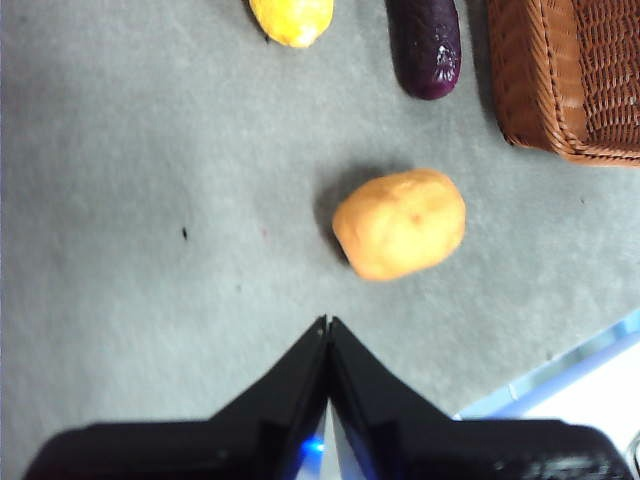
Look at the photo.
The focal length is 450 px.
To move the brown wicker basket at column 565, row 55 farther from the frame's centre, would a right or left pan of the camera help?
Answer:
left
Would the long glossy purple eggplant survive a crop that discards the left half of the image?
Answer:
yes
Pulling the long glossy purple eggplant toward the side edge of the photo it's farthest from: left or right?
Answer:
left
